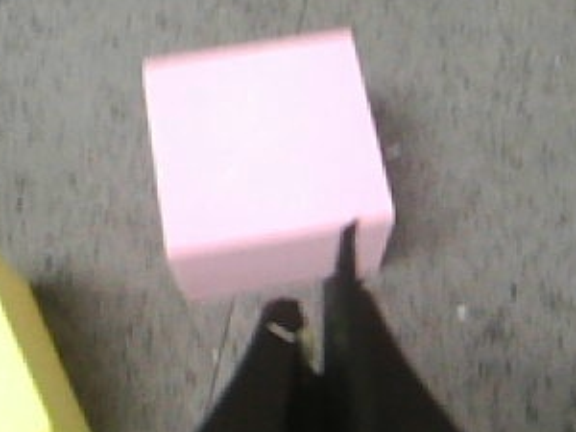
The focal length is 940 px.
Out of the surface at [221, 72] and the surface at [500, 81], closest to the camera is the surface at [221, 72].
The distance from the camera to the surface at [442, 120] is 33.1cm.
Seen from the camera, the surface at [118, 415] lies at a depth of 29.7cm.
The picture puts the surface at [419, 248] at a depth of 31.6cm.
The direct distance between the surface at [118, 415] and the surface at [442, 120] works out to 14.5cm.
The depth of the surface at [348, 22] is 34.3cm.
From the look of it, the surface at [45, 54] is 33.7cm from the camera.
